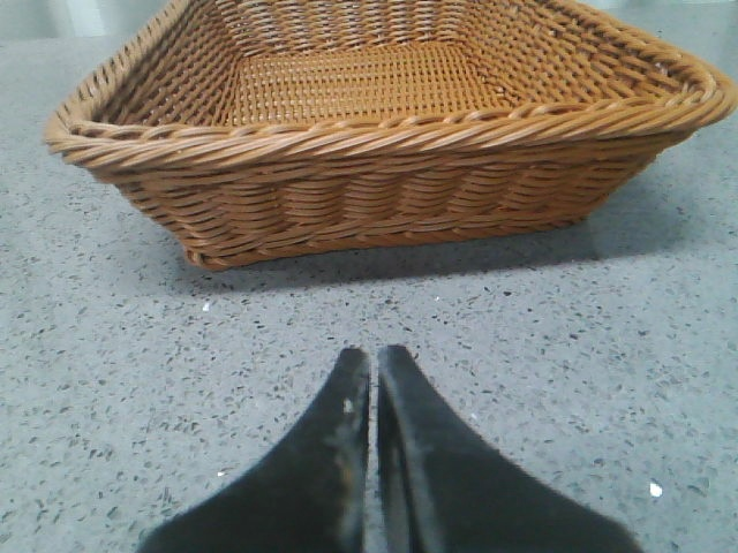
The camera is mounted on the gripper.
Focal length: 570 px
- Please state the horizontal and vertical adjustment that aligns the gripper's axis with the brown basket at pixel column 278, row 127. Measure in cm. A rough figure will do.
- Move 3 cm to the left and 5 cm up.
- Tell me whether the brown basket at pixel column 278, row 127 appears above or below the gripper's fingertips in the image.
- In the image, the brown basket at pixel column 278, row 127 is above the gripper's fingertips.
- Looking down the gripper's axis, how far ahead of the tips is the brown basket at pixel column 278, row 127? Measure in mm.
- Something like 87 mm.
